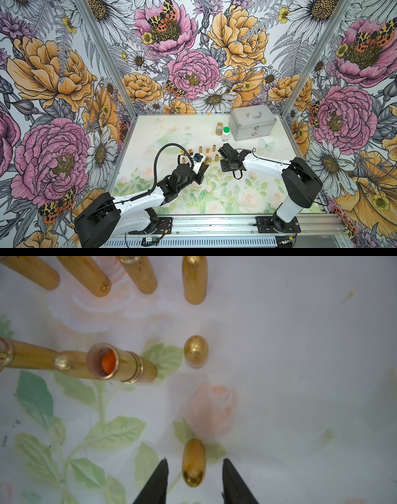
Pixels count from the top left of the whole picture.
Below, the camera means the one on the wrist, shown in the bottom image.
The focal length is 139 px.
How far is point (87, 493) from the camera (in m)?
0.13
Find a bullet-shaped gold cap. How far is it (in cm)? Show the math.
Position in the image: (193, 459)
Endpoints: (194, 438), (194, 487)
Span in pixels = 487 − 438 = 49 px
Actual span ≈ 3.6 cm
Distance from the camera = focal length × actual span / span in pixels = 139 × 3.6 / 49 = 10.2 cm
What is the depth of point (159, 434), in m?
0.13
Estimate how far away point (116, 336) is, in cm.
12.3
